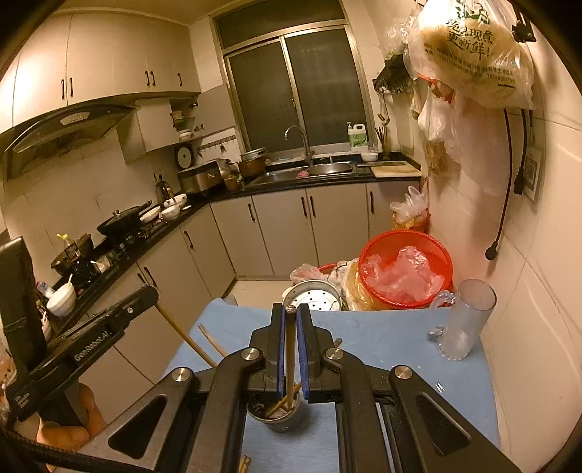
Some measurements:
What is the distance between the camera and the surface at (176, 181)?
About 186.6cm.
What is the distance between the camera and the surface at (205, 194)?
About 151.6cm.
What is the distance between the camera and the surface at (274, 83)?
About 149.9cm.
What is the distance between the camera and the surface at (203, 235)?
About 149.6cm.
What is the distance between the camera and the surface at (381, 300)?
About 61.2cm.
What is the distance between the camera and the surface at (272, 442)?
About 27.1cm.
